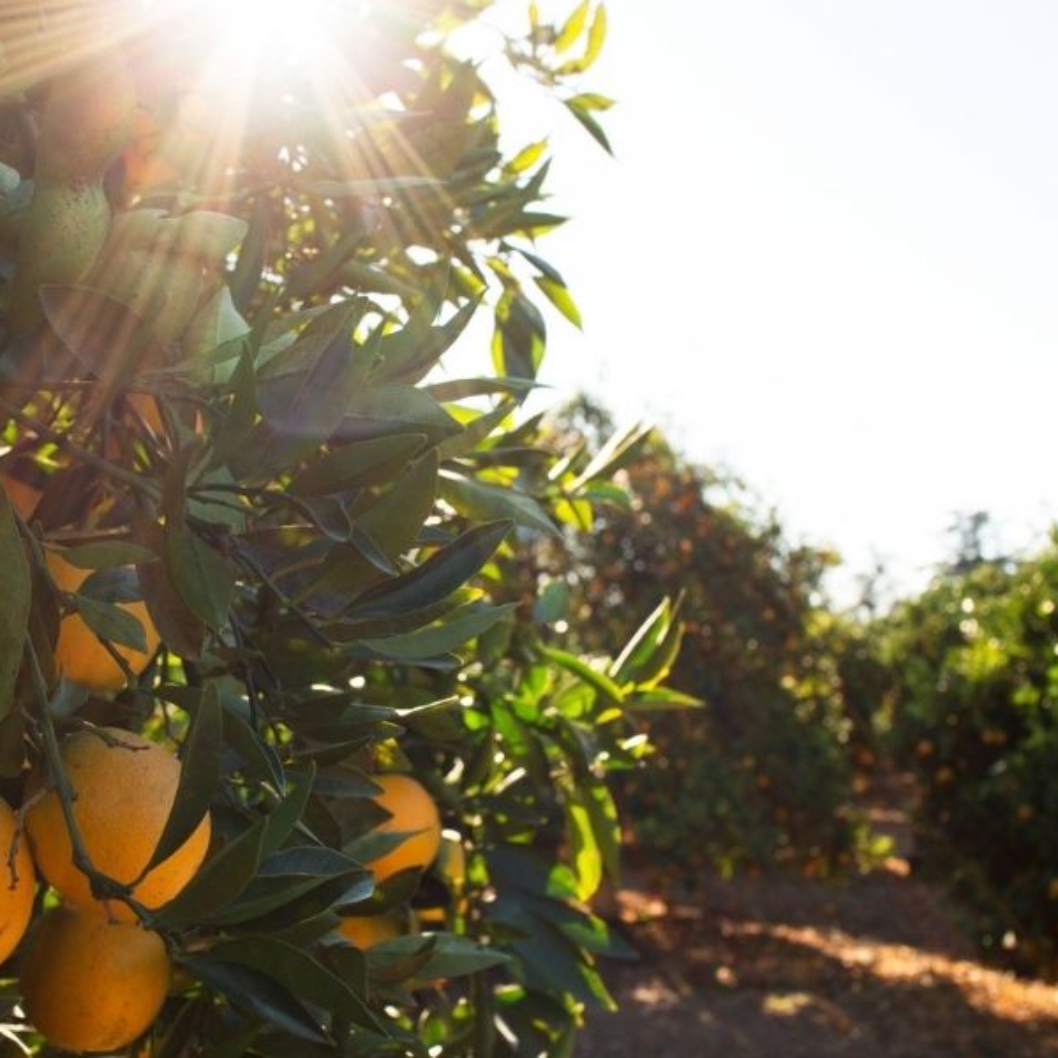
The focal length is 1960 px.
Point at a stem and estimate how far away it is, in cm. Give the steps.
Pixel: (71, 817)
Opposite edges: (29, 651), (145, 926)
Size in the image = sqrt((145 - 29)^2 + (926 - 651)^2) = 298 px
Real size: about 9.2 cm
Depth = focal length * real size / size in the image = 1960 * 9.2 / 298 = 60.5 cm
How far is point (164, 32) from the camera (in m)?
0.776
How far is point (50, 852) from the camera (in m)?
0.660
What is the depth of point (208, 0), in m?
0.800
